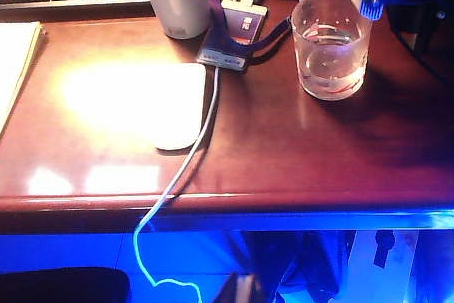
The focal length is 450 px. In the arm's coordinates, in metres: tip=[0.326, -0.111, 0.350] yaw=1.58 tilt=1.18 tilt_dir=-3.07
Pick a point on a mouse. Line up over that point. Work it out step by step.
Mouse: pixel (180, 106)
Where the gripper would land: below the image
Offset right in the image ≈ -0.149 m
Offset up in the image ≈ 0.269 m
Image right, in the arm's axes = (cos(yaw), sin(yaw)) = (cos(1.58), sin(1.58)) = (-0.009, 1.000)
Image up, in the arm's axes = (-sin(yaw), cos(yaw)) = (-1.000, -0.009)
Move = offset right × image right + offset up × image up = -0.149 × (-0.009, 1.000) + 0.269 × (-1.000, -0.009) = (-0.268, -0.151) m
New position = tip + move = (0.326, -0.111) + (-0.268, -0.151) = (0.058, -0.262) m
Length of the move = √((-0.268)² + (-0.151)²) = 0.308 m
Lined up before moving (within 0.02 m)? 0.308 ≥ 0.02, so no
